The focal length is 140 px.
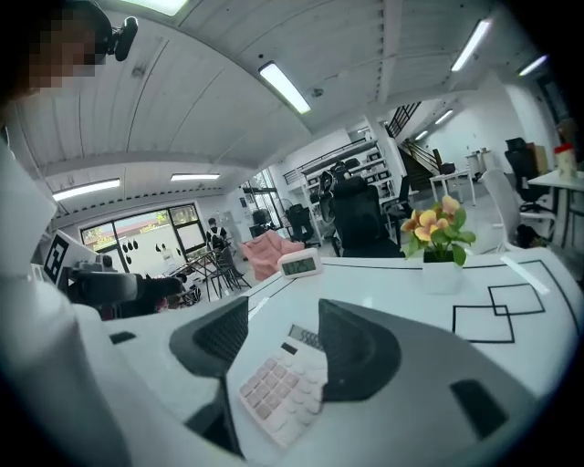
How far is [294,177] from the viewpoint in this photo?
15.263 feet

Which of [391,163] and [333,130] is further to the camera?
[333,130]

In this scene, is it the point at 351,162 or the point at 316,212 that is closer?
the point at 351,162

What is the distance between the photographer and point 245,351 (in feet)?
0.687

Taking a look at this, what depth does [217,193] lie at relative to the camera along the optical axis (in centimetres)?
448.1

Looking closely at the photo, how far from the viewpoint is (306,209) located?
9.612 ft

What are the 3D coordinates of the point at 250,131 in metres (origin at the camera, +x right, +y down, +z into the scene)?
(-0.685, -2.003, 2.317)

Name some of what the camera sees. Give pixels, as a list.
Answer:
- calculator [283, 383]

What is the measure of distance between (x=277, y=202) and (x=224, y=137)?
2.828 metres

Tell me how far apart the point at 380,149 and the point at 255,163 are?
3263 mm

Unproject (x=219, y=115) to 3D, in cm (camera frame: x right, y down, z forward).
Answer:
(-101.0, -181.4, 161.2)

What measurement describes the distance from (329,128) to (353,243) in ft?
9.924

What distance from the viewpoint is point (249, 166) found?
3591 millimetres

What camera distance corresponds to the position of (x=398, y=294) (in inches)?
8.06

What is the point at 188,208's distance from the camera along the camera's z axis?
12.853 feet

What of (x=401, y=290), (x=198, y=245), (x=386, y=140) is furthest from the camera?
(x=198, y=245)

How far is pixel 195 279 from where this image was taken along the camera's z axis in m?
3.202

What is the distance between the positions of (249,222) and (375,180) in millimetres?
4164
